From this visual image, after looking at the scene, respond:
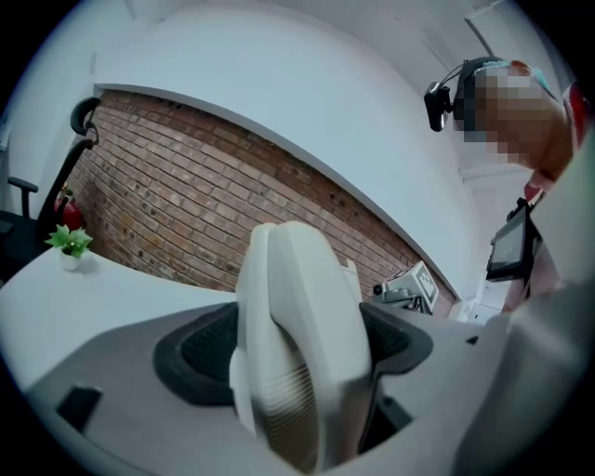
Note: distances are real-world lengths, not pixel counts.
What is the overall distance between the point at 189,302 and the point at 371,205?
910mm

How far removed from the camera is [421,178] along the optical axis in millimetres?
782

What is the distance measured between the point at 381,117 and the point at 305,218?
823 mm

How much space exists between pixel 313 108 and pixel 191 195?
2.386 feet

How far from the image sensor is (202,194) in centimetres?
58.0

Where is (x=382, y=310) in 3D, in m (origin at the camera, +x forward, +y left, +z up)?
(0.065, -0.046, -0.039)

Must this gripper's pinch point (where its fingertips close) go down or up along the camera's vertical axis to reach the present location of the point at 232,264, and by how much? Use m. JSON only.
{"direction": "down", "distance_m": 0.078}

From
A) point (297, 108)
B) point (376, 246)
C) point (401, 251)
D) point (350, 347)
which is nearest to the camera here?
point (350, 347)

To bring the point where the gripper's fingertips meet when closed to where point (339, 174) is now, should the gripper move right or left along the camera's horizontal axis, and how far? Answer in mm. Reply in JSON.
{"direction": "right", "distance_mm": 184}

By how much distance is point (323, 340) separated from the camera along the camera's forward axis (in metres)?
0.049

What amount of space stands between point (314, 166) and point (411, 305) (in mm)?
674

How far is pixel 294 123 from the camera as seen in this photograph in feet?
1.732

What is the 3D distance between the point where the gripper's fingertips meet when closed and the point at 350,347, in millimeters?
62

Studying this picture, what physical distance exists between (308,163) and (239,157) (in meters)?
0.343

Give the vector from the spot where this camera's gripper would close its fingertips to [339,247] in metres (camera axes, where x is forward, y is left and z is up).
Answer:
(0.687, -0.232, -0.005)

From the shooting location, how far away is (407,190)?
0.742 metres

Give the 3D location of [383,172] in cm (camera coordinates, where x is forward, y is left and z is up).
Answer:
(67.5, -47.5, 36.5)

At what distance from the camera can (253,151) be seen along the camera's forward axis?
0.625 meters

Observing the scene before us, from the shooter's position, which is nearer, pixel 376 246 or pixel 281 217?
pixel 281 217

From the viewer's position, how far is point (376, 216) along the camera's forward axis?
2.798 feet

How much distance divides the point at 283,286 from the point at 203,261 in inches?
27.99

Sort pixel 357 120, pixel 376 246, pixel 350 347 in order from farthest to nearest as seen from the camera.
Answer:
pixel 376 246, pixel 357 120, pixel 350 347

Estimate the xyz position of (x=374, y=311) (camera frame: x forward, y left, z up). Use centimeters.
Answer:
(6.5, -4.0, -4.0)

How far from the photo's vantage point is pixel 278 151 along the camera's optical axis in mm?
658

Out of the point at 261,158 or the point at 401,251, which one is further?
the point at 401,251

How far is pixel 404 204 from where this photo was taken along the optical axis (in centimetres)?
74.3
